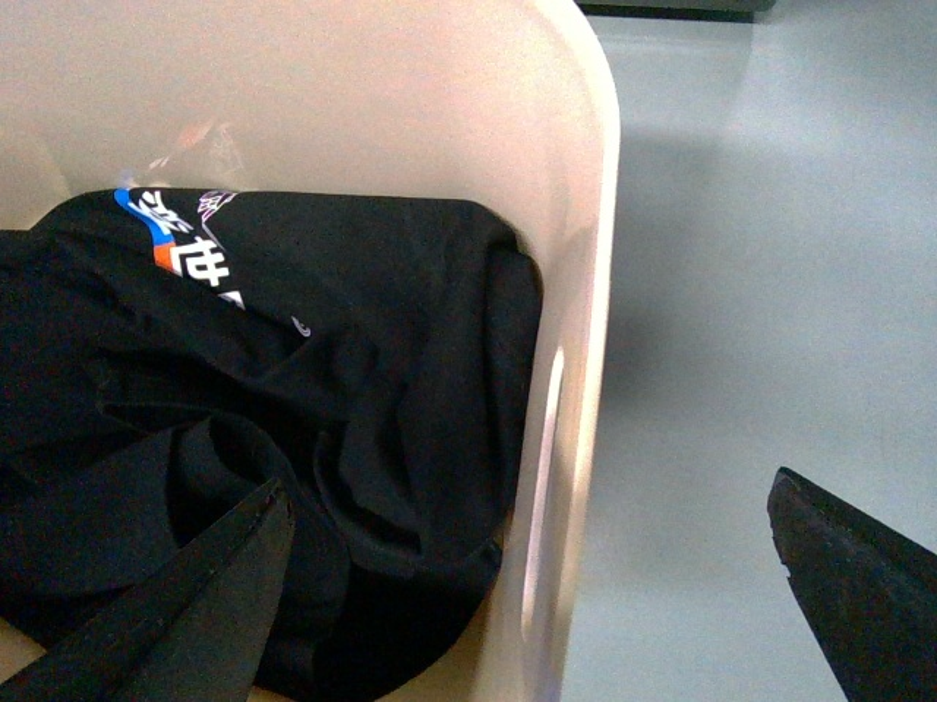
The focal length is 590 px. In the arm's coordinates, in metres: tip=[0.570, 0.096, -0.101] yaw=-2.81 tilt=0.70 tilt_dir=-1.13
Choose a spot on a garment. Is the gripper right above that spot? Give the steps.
Garment: pixel (221, 440)
Going straight down, the gripper lands at: (517, 472)
Gap right in the image ≈ -0.138 m
Gap up in the image ≈ 0.011 m
Image right, in the arm's axes = (cos(yaw), sin(yaw)) = (cos(-2.81), sin(-2.81)) = (-0.946, -0.326)
Image up, in the arm's axes = (-sin(yaw), cos(yaw)) = (0.326, -0.946)
Move = gap right · image right + gap up · image up = -0.138 · (-0.946, -0.326) + 0.011 · (0.326, -0.946) = (0.134, 0.035) m
Goal = tip + move = (0.570, 0.096) + (0.134, 0.035) = (0.704, 0.131) m
Length of the move = √(0.134² + 0.035²) = 0.138 m
Lined up (within 0.02 m)? 0.138 ≥ 0.02, so no
